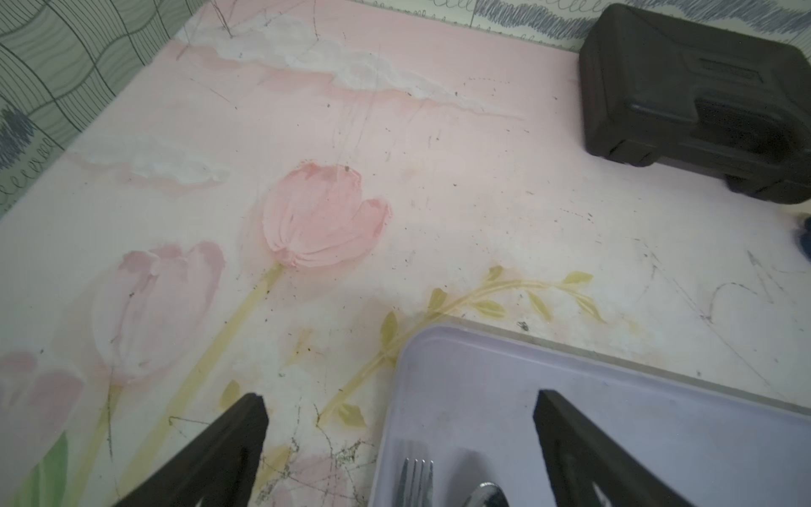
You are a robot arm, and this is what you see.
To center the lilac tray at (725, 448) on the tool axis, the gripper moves 23.0 cm right and 12.1 cm down.
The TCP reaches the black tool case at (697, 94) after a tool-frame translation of 28.4 cm right, 8.9 cm up and 24.3 cm forward.
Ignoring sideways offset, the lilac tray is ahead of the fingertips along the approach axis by 5.7 cm.
